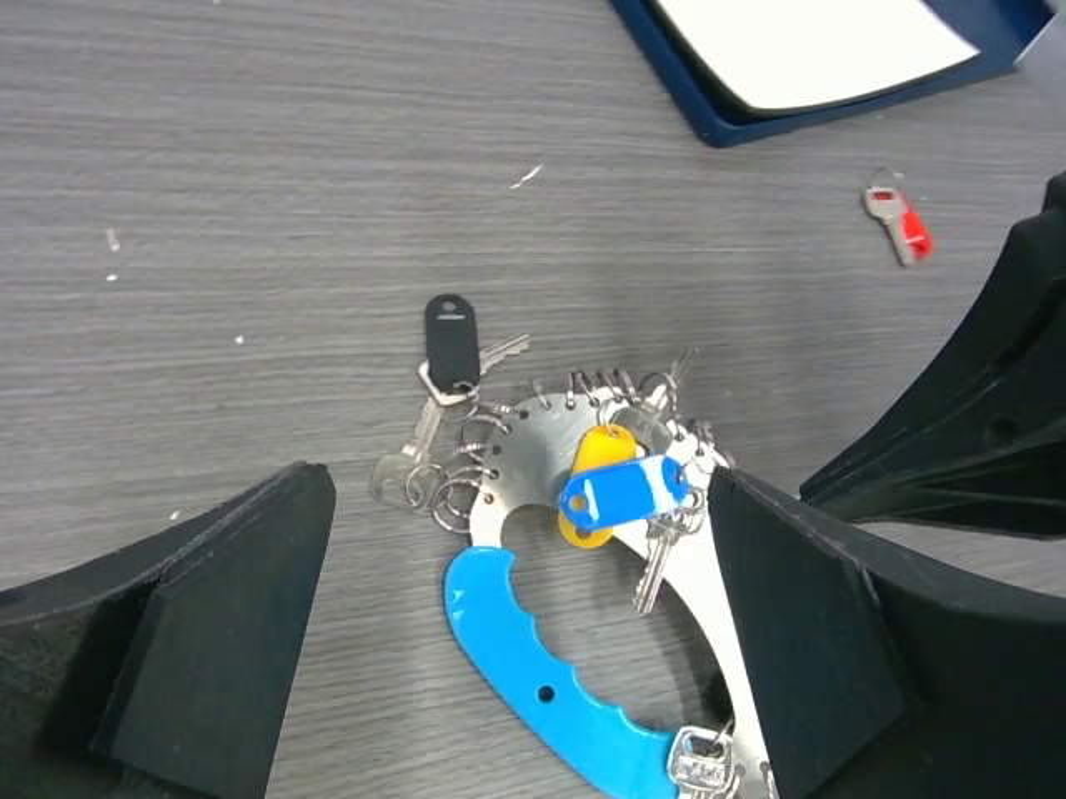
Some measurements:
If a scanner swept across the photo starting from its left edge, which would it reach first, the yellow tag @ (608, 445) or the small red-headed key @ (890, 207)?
the yellow tag
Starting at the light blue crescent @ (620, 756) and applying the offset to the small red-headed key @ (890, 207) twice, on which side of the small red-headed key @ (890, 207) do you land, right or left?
right
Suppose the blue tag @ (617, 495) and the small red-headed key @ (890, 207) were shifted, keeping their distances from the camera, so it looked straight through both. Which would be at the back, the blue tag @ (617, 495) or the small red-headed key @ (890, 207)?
the small red-headed key
